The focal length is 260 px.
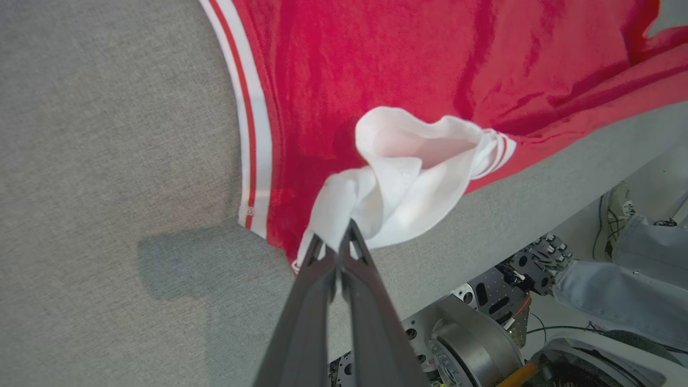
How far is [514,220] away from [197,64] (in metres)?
0.294

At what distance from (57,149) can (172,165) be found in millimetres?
59

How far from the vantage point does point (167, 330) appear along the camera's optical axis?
17.5cm

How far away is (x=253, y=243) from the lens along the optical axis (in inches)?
7.00

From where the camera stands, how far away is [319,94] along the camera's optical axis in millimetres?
169

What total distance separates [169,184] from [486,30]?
241 millimetres

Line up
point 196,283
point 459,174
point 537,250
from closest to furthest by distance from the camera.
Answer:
point 459,174, point 196,283, point 537,250

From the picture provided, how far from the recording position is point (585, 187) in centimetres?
28.6

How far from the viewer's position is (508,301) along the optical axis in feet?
1.945

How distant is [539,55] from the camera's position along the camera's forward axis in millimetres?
214

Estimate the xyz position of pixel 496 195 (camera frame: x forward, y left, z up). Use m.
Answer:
(0.240, -0.141, -0.008)

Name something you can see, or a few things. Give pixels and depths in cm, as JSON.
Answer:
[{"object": "shoe", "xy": [609, 226], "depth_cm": 81.7}]

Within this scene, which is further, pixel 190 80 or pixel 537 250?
pixel 537 250

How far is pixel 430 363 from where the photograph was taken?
21.39 inches

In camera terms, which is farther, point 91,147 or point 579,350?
point 579,350

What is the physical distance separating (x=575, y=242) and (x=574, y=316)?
227 mm

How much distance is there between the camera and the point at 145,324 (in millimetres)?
170

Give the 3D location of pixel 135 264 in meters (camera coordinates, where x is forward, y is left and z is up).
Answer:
(0.160, 0.127, -0.048)
